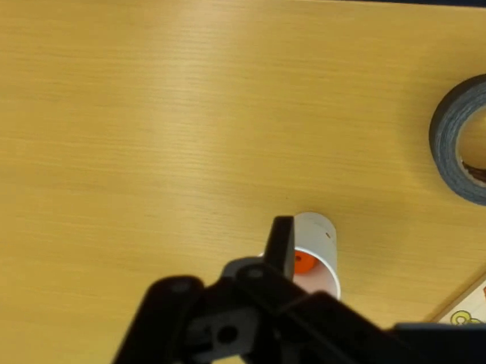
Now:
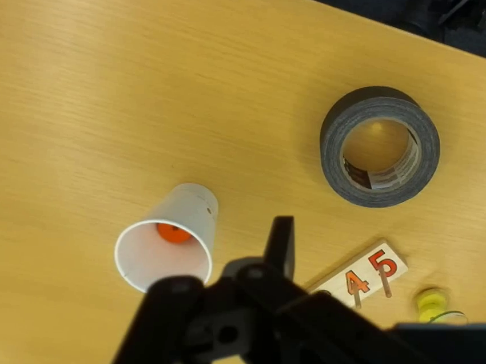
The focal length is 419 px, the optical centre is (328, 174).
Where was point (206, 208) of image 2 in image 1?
[325, 234]
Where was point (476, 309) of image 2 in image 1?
out of view
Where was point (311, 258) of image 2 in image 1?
[444, 277]
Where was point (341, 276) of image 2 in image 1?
[478, 293]
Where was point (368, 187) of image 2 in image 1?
out of view
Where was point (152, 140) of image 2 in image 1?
[265, 176]
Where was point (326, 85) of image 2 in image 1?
[427, 85]
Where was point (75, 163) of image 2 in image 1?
[200, 210]
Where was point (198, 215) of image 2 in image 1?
[320, 240]
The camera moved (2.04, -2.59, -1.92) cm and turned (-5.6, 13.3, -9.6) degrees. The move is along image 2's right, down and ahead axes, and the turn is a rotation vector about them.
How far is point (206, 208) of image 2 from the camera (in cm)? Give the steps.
In image 1: (325, 234)
Lens distortion: small
Corrected for the turn = (325, 234) rotated by (5.6, -13.3, 9.6) degrees = (220, 184)
Parallax in y = 184 - 208 = -24 px
Pixels from centre = 184 - 174 = 10 px
Depth = (focal length * move down - pixels from centre * move ahead) / parallax = (419 * (-2.59) - 10 * (-1.92)) / (-24) = (-1085.21 - (-19.2)) / (-24) = -1066.01 / (-24) = 44.4 cm
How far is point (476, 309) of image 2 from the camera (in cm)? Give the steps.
In image 1: out of view, so can't triangulate
Depth ≈ 57.6 cm
